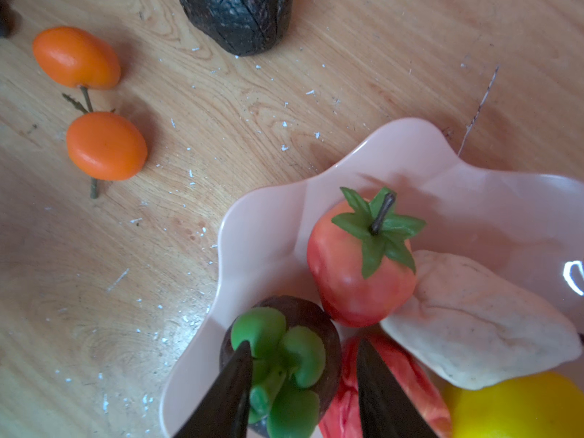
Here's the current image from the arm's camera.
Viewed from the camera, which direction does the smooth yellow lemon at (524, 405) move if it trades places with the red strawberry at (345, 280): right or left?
left
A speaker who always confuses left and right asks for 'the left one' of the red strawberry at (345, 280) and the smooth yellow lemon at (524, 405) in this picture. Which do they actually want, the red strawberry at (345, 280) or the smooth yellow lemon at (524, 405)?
the smooth yellow lemon
